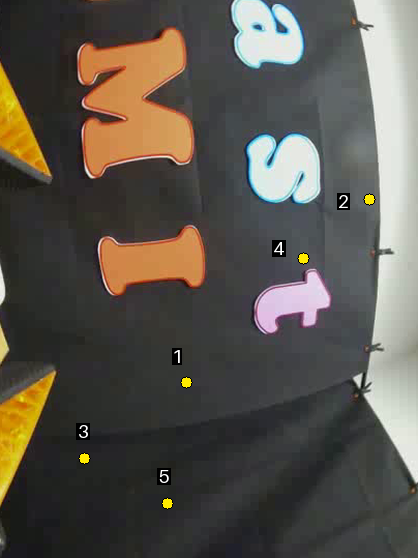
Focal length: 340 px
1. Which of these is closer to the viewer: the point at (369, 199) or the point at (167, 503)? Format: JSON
{"answer": "point at (167, 503)"}
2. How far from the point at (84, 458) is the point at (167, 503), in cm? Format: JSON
{"answer_cm": 32.2}
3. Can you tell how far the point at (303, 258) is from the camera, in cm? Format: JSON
{"answer_cm": 93.6}
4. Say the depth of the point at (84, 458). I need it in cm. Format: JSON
{"answer_cm": 85.9}
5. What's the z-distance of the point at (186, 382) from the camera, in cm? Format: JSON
{"answer_cm": 95.5}
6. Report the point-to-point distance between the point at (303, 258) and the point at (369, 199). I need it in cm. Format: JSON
{"answer_cm": 33.4}
